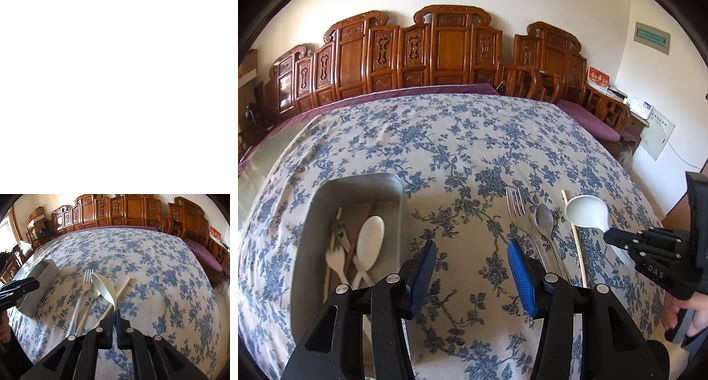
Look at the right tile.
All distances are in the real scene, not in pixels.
the spot at (421,113) ↔ the spot at (480,344) distance ... 50.0 cm
camera-nearest of the grey tray near (356,183) and the metal spoon near (544,220) ... the grey tray
the purple cushion near (591,123) distance from lens ... 85.6 cm
depth to the spot at (480,344) ... 13.3 cm
the spot at (454,63) depth (from camera) ... 96.4 cm
dist the purple cushion near (591,123) to the metal spoon near (544,220) ... 100.1 cm
the spot at (437,231)–the grey tray near (356,183) distance ... 12.3 cm
camera range to the spot at (421,113) ... 43.3 cm
